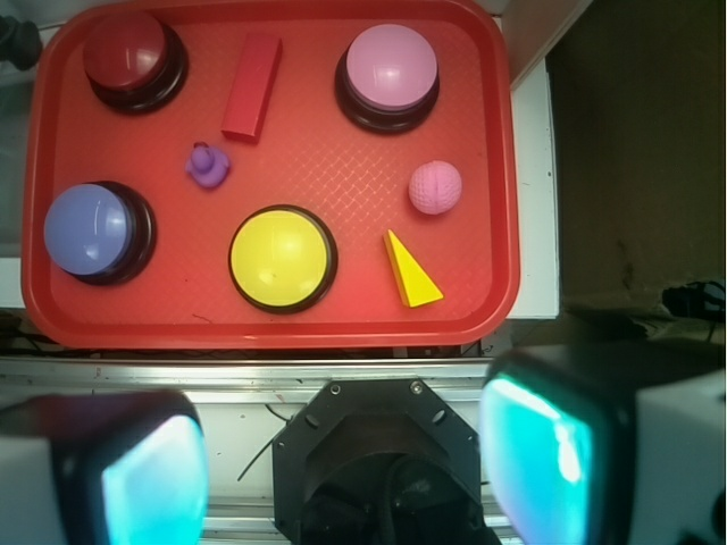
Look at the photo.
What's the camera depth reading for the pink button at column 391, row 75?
Around 279mm
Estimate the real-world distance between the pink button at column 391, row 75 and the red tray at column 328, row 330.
Around 203mm
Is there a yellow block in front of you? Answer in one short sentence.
Yes, there is a yellow wedge-shaped block.
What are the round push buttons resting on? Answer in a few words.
A red plastic tray
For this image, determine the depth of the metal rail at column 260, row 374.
Around 301mm
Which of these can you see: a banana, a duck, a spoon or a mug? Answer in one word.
Duck
